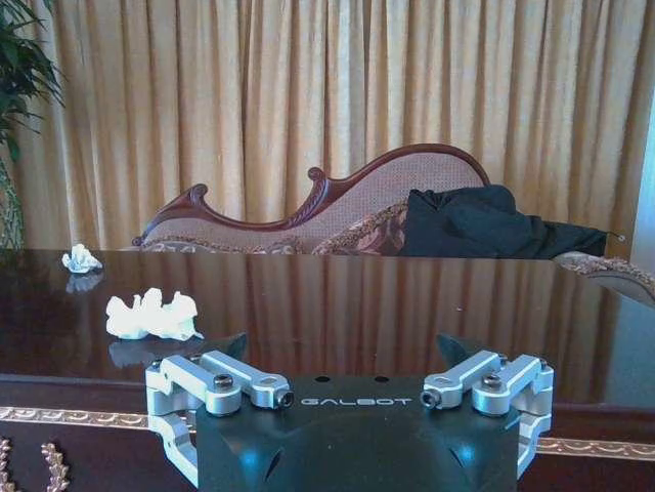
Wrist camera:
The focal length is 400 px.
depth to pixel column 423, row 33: 2.19 m.
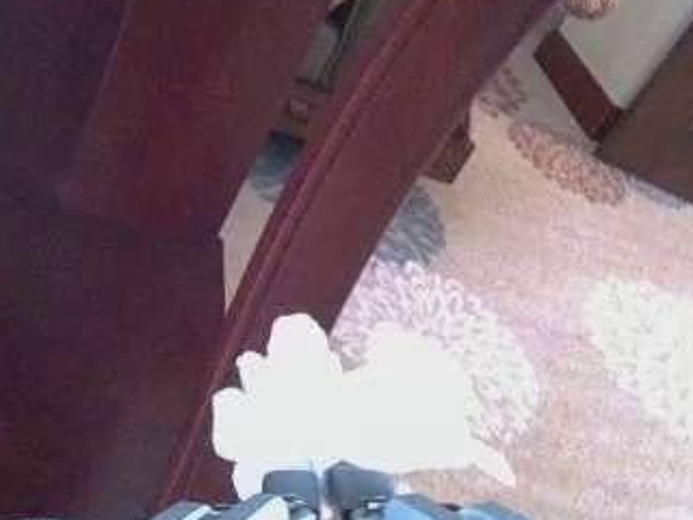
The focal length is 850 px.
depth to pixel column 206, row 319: 0.89 m.
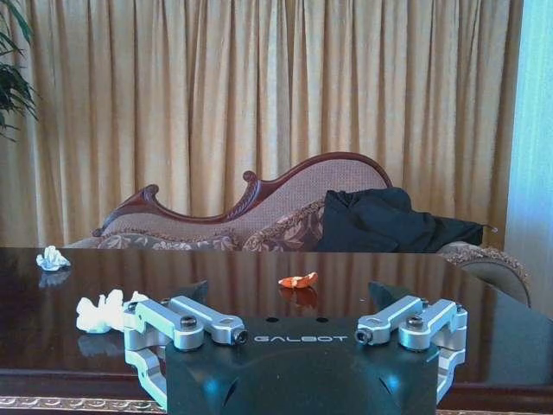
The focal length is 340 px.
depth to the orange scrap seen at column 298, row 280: 0.50 m.
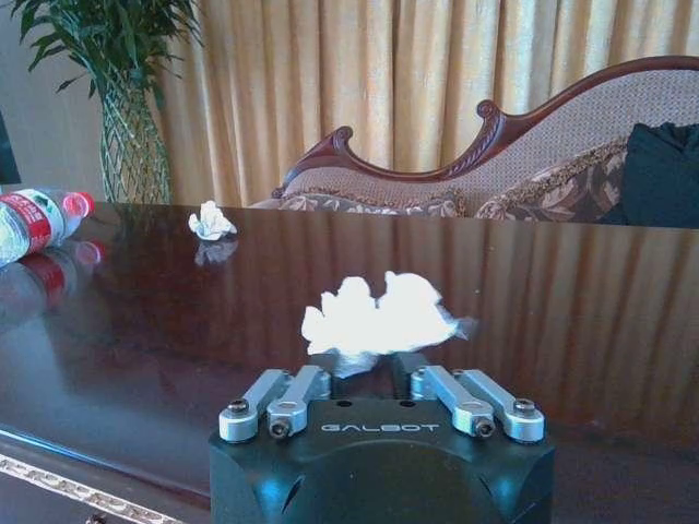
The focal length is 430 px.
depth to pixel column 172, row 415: 0.20 m.
